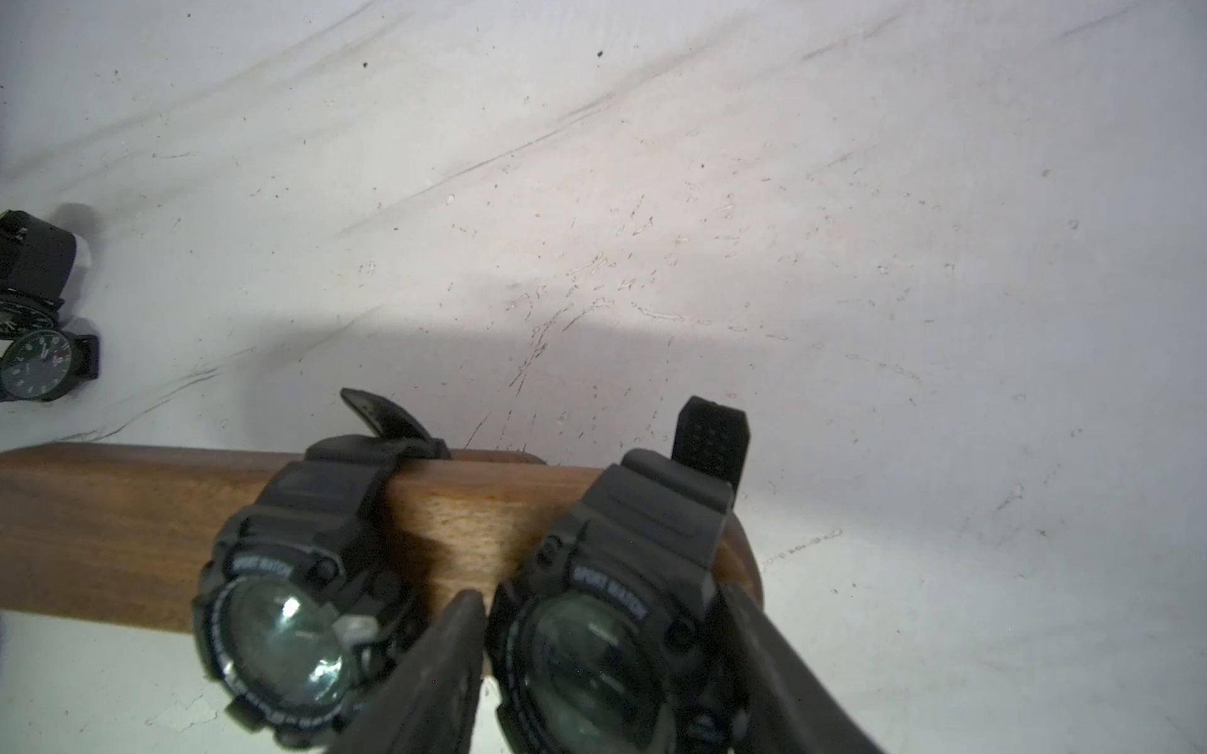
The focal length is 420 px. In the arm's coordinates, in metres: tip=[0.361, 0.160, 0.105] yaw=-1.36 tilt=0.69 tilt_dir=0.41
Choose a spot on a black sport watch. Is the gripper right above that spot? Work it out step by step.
Black sport watch: at (607, 626)
Spot straight below the gripper: (598, 609)
Offset right in the picture ≈ 0.005 m
Offset up in the picture ≈ 0.002 m
Picture right, in the arm's axes = (cos(yaw), sin(yaw)) = (cos(-1.36), sin(-1.36)) = (0.209, -0.978)
Picture up, in the arm's axes = (-sin(yaw), cos(yaw)) = (0.978, 0.209)
Move = offset right * picture right + offset up * picture up = 0.005 * (0.209, -0.978) + 0.002 * (0.978, 0.209) = (0.003, -0.004) m
Goal = tip + move = (0.361, 0.160) + (0.003, -0.004) = (0.364, 0.156) m
Distance to move = sqrt(0.003^2 + (-0.004)^2) = 0.005 m
Lined up (within 0.02 m)? 0.005 < 0.02, so yes
